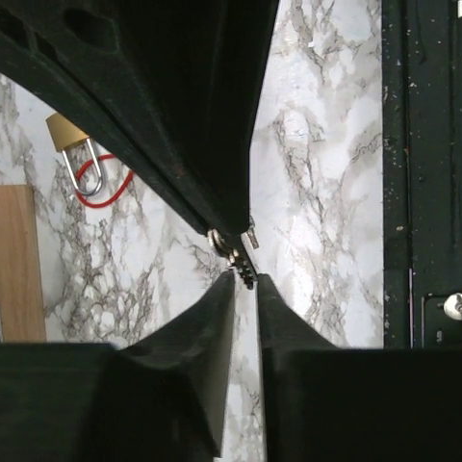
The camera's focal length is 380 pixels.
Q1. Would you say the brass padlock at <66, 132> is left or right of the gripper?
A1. left

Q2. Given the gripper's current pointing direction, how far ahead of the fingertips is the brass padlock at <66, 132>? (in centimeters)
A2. 32.5

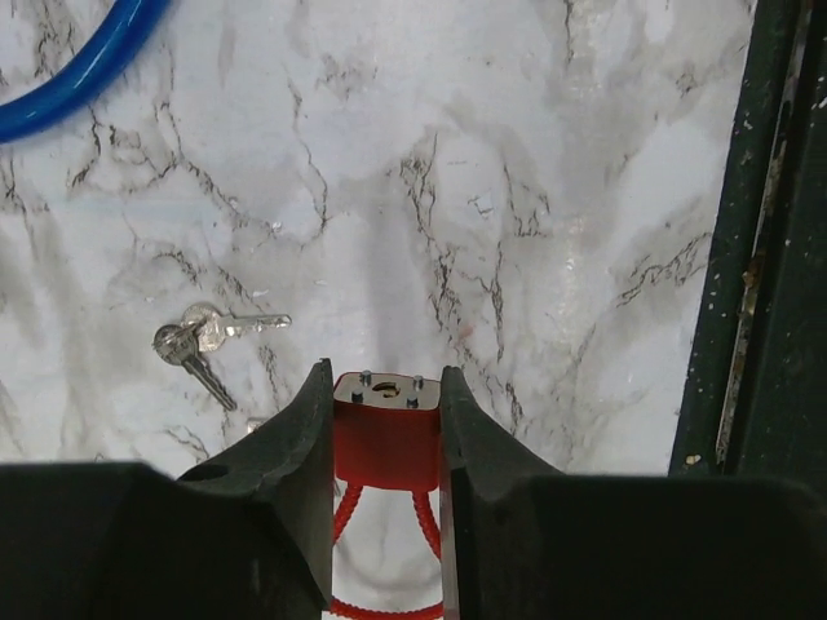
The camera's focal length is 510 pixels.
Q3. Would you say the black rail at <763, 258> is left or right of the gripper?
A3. right

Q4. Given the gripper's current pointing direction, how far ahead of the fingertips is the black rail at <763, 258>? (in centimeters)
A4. 6.3

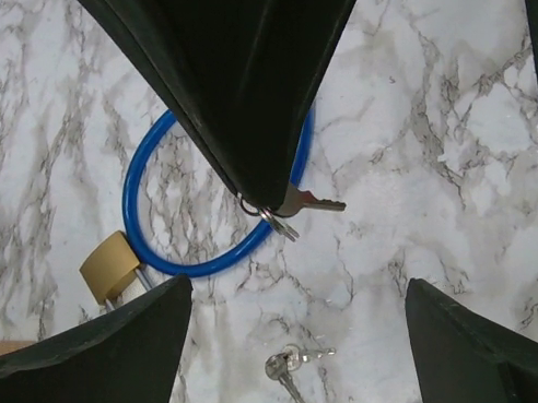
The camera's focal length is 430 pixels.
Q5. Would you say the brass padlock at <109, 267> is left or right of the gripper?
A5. left

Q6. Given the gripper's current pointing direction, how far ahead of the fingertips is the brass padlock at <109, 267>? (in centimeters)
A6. 15.0

